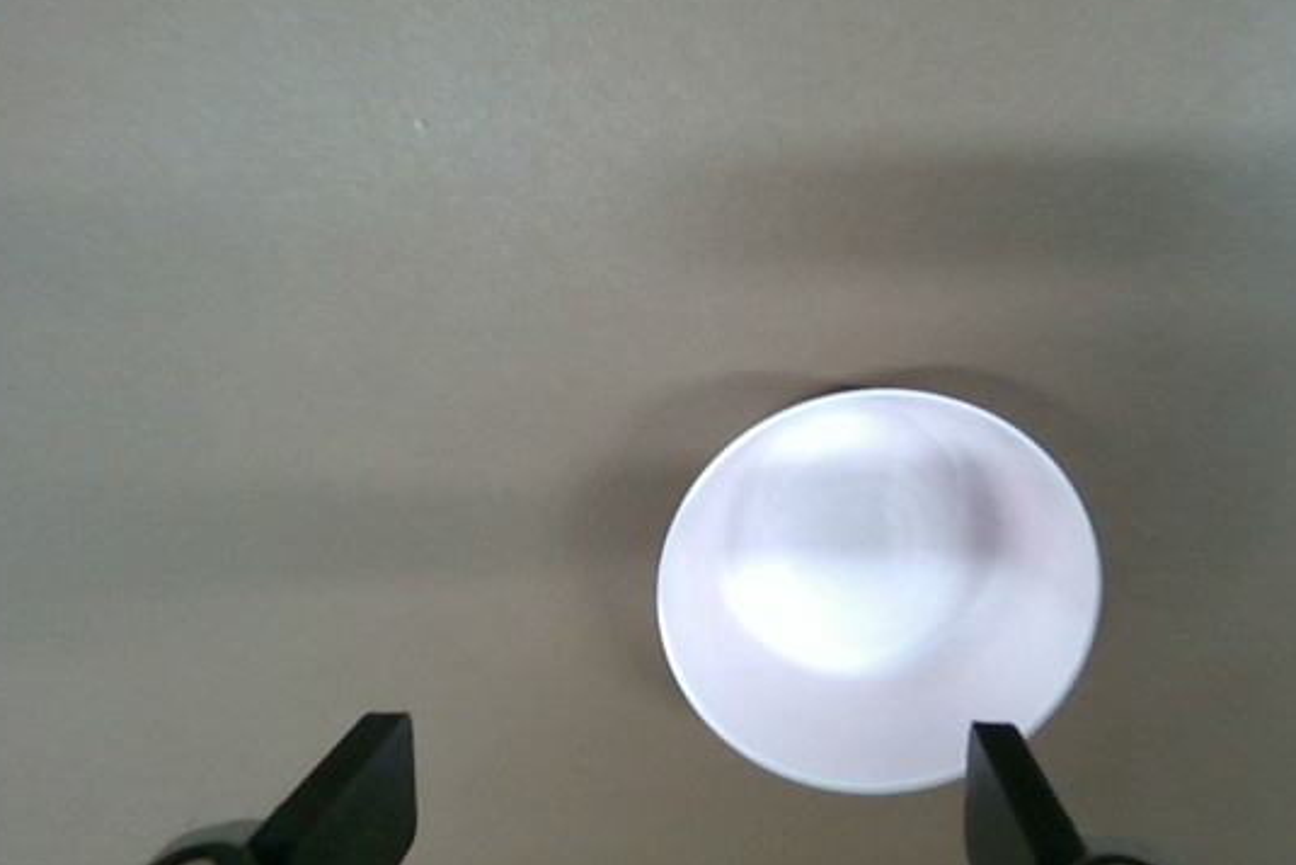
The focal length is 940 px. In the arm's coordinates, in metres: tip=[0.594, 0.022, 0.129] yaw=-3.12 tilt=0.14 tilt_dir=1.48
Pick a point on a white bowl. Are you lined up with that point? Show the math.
White bowl: at (880, 565)
Where the gripper would land: (723, 531)
Error right in the picture ~ 0.049 m
Error up in the picture ~ -0.014 m
Picture right, in the arm's axes = (cos(yaw), sin(yaw)) = (cos(-3.12), sin(-3.12)) = (-1.000, -0.022)
Picture up, in the arm's axes = (-sin(yaw), cos(yaw)) = (0.022, -1.000)
Move = error right * picture right + error up * picture up = 0.049 * (-1.000, -0.022) + (-0.014) * (0.022, -1.000) = (-0.049, 0.013) m
New position = tip + move = (0.594, 0.022) + (-0.049, 0.013) = (0.545, 0.035) m
Length of the move = sqrt((-0.049)**2 + 0.013**2) = 0.051 m
Lined up (within 0.02 m)? 0.051 >= 0.02, so no
